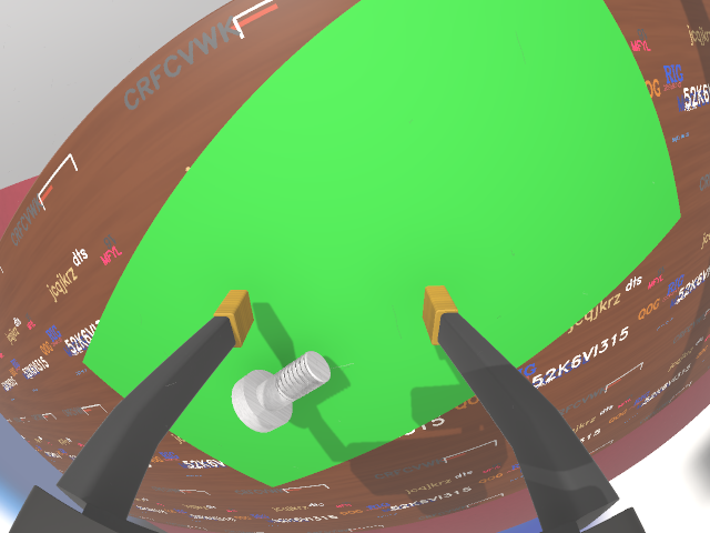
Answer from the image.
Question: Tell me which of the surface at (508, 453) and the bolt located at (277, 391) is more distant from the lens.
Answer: The surface at (508, 453), by depth.

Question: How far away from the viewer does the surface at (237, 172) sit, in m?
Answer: Its depth is about 0.134 m.

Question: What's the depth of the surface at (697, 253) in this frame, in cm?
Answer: Depth: 15.9 cm.

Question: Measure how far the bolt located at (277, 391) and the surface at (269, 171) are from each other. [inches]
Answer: 4.5 in or so.

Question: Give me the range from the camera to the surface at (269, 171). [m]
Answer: I'd estimate 0.134 m.

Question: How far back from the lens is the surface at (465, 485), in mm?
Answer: About 285 mm.

